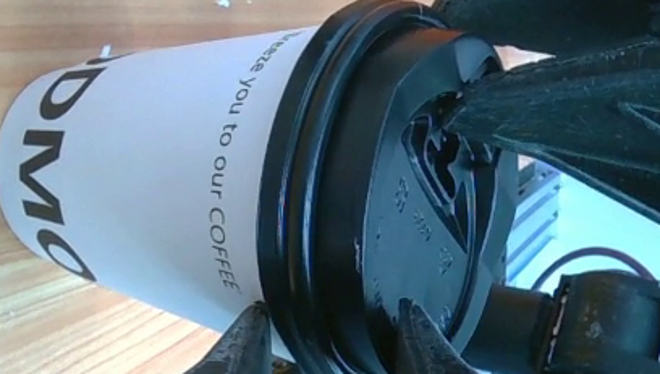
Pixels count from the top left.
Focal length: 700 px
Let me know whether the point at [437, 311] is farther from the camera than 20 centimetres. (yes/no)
No.
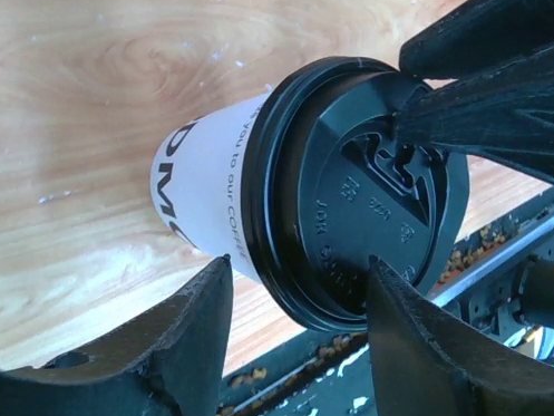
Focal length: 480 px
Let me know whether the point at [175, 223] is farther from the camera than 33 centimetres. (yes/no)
No.
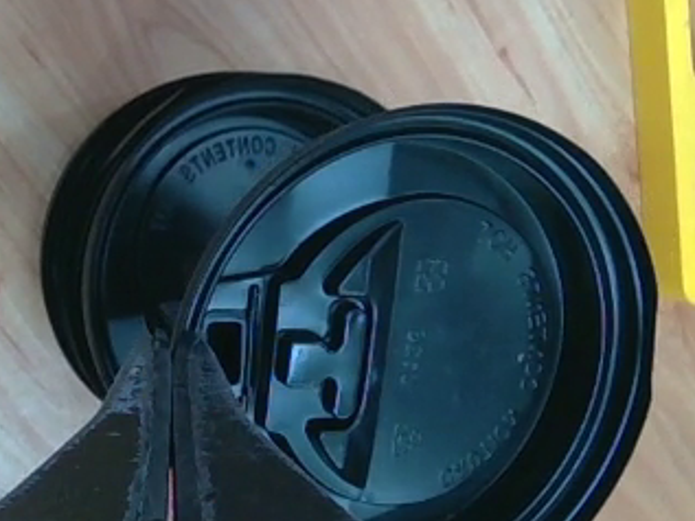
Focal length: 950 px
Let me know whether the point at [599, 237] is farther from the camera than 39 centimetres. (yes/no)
No.
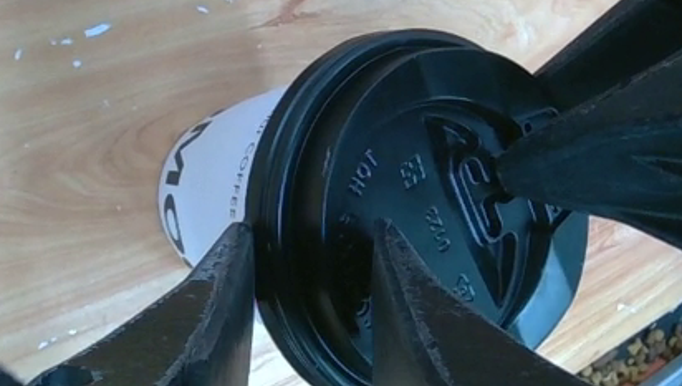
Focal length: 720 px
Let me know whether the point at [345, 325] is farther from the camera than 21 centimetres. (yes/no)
No.
